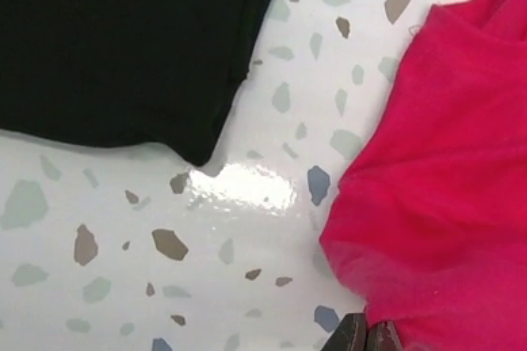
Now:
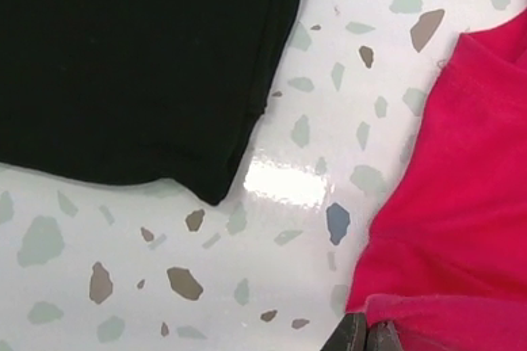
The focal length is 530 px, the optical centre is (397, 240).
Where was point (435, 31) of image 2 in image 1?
[407, 4]
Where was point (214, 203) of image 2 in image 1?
[199, 165]
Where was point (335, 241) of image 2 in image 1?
[316, 202]
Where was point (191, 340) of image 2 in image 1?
[177, 299]
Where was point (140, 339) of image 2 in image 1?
[125, 299]
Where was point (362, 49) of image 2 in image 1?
[339, 20]
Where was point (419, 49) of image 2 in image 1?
[392, 21]
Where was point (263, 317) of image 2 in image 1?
[247, 276]
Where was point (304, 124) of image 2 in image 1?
[284, 90]
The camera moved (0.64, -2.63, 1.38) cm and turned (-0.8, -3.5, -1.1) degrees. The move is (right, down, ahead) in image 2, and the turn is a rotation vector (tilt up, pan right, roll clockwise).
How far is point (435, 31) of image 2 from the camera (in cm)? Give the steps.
Same point in image 1: (407, 4)
Lens distortion: small
Corrected for the turn = (407, 4) rotated by (0.8, 3.5, 1.1) degrees = (444, -5)
Shift in y = -5 − 31 = -36 px
Pixels from centre = -5 − 240 = -245 px
Depth = (focal length × move down − pixels from centre × move ahead) ÷ shift = (530 × (-2.63) − (-245) × 1.38) ÷ (-36) = (-1393.9 − (-338.1)) ÷ (-36) = -1055.8 ÷ (-36) = 29.3 cm
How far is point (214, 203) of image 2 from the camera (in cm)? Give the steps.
Same point in image 1: (199, 165)
Lens distortion: small
Corrected for the turn = (199, 165) rotated by (0.8, 3.5, 1.1) degrees = (236, 156)
Shift in y = 156 − 203 = -47 px
Pixels from centre = 156 − 240 = -84 px
Depth = (focal length × move down − pixels from centre × move ahead) ÷ shift = (530 × (-2.63) − (-84) × 1.38) ÷ (-47) = (-1393.9 − (-115.92)) ÷ (-47) = -1277.98 ÷ (-47) = 27.2 cm
